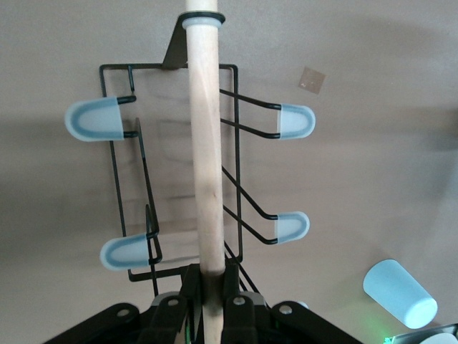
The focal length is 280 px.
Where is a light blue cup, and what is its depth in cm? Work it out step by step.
Pixel: (388, 283)
Edges: (386, 309), (415, 280)
Apparent span = √((415 - 386)² + (309 - 280)²) = 41 px
Real span ≈ 6.3 cm
Depth = focal length · real span / apparent span = 280 · 6.3 / 41 = 43.0 cm
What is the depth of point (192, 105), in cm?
12.0
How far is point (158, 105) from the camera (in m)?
0.288
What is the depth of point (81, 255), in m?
0.323
